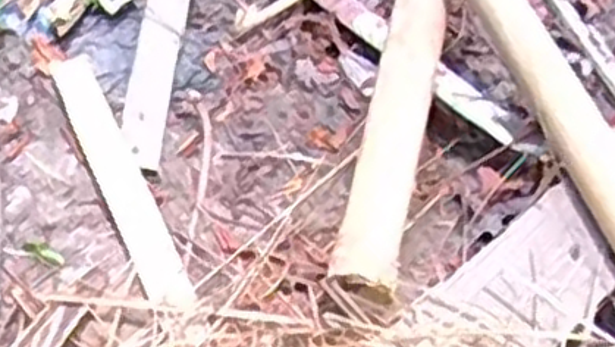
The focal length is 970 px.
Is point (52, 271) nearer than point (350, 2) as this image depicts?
Yes

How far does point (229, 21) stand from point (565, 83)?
15.69 inches

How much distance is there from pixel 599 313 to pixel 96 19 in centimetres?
59.6

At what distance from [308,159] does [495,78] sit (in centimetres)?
21.7

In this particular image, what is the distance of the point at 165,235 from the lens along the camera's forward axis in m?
0.921

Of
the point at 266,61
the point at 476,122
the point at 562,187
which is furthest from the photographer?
the point at 266,61

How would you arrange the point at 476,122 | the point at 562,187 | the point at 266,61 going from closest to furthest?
the point at 562,187
the point at 476,122
the point at 266,61

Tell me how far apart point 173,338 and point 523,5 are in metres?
0.437

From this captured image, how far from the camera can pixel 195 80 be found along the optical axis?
3.339ft

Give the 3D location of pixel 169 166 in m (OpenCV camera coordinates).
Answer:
(-0.139, -0.007, 0.966)

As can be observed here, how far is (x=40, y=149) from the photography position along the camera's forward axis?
38.14 inches

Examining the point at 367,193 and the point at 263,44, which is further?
the point at 263,44

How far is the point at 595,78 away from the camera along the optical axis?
1.026 metres

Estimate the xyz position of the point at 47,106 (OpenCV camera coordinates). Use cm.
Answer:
(-27.2, -7.0, 99.7)

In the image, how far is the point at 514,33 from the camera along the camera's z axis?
892 mm

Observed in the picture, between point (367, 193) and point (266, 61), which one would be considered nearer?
point (367, 193)

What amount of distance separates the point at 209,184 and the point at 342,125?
15.4 cm

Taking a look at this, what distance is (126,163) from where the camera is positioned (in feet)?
3.152

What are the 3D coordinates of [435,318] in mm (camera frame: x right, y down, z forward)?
(100, 113, 768)

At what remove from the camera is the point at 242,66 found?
3.405 ft

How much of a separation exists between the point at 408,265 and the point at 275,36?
31.7 cm

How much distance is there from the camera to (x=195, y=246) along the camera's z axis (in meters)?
0.918

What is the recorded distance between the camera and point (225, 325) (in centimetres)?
85.3
